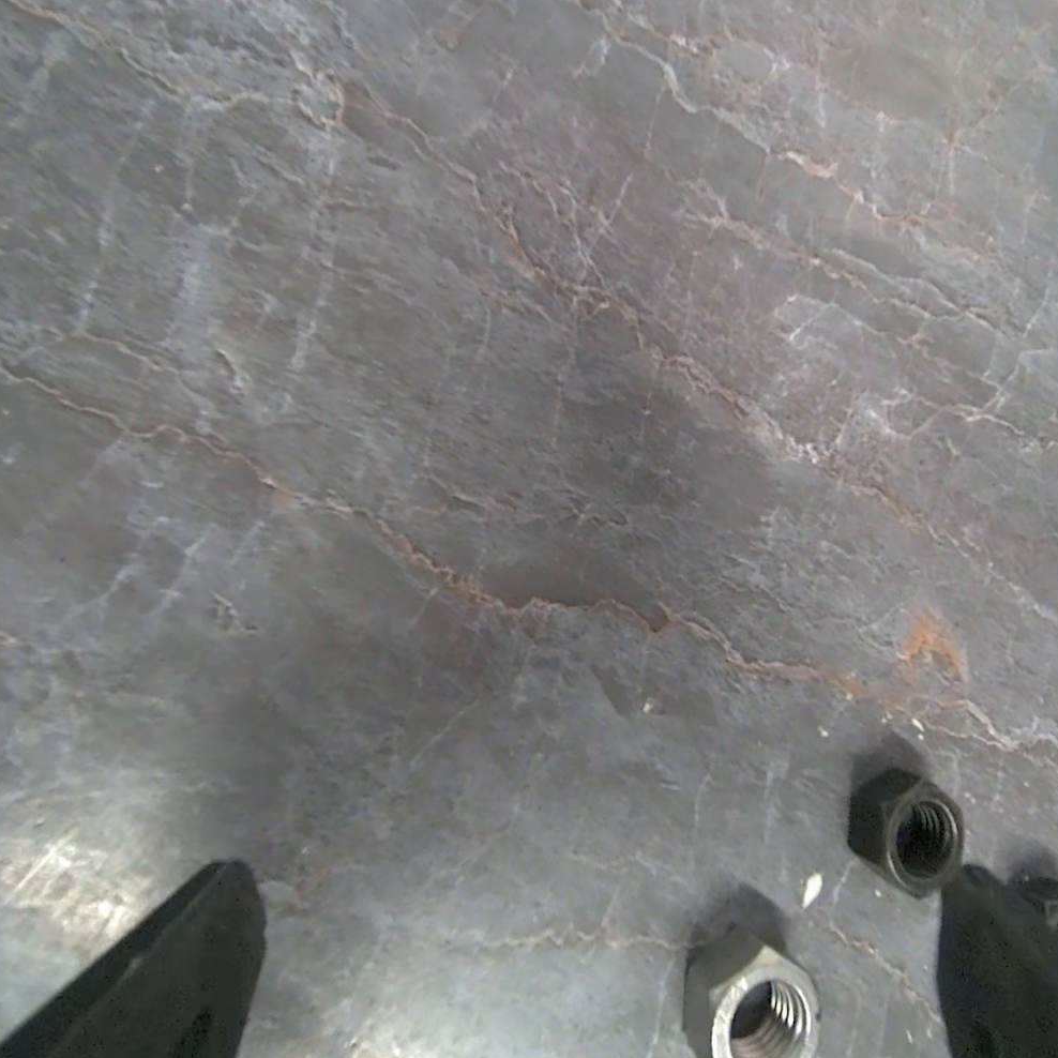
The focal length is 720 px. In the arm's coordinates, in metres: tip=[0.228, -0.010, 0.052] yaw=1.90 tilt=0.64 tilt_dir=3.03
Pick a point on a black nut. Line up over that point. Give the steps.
Black nut: at (907, 830)
Where the gripper would land: (509, 810)
Gap right in the picture ≈ 0.088 m
Gap up in the picture ≈ -0.010 m
Picture right, in the arm's axes = (cos(yaw), sin(yaw)) = (cos(1.90), sin(1.90)) = (-0.323, 0.946)
Picture up, in the arm's axes = (-sin(yaw), cos(yaw)) = (-0.946, -0.323)
Move = gap right × picture right + gap up × picture up = 0.088 × (-0.323, 0.946) + (-0.010) × (-0.946, -0.323) = (-0.019, 0.086) m
Target = tip + move = (0.228, -0.010) + (-0.019, 0.086) = (0.209, 0.076) m
Distance to move = √((-0.019)² + 0.086²) = 0.088 m
Lined up to begin with (within 0.02 m)? 0.088 ≥ 0.02, so no
